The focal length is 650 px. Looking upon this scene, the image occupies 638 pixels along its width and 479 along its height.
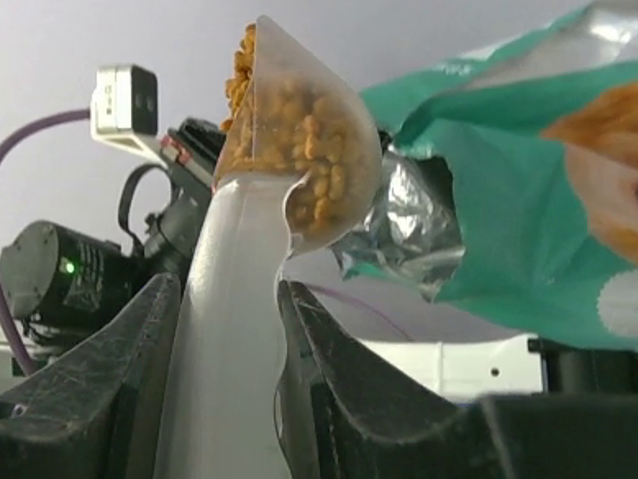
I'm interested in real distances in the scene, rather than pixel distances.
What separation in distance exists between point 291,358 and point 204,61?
65.2 cm

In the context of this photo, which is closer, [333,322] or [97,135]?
[333,322]

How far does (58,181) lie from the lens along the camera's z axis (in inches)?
30.30

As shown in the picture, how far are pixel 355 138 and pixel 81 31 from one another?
1.981 ft

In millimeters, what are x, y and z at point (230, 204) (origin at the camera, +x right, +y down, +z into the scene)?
(-21, -8, 147)

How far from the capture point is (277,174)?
0.523ft

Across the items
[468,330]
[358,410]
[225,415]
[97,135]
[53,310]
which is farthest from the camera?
[468,330]

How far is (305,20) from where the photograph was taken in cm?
69.9

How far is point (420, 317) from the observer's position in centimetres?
92.5

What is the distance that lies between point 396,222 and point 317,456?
27.6 centimetres

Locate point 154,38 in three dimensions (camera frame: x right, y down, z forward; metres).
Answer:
(-0.181, -0.222, 0.688)

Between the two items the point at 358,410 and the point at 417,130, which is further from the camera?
the point at 417,130

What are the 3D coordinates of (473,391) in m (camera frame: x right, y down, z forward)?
(0.129, 0.128, 0.574)

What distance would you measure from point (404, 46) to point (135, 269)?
1.523 feet

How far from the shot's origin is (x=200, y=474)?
10.1cm

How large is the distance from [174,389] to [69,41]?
2.184 ft

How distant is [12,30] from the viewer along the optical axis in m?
0.663

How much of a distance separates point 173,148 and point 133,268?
7.7 centimetres

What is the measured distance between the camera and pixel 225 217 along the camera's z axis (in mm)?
144

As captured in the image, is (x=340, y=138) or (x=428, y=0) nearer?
(x=340, y=138)

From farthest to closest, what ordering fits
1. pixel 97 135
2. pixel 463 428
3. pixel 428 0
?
1. pixel 428 0
2. pixel 97 135
3. pixel 463 428

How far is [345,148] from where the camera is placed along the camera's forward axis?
171mm

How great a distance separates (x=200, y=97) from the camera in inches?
28.64
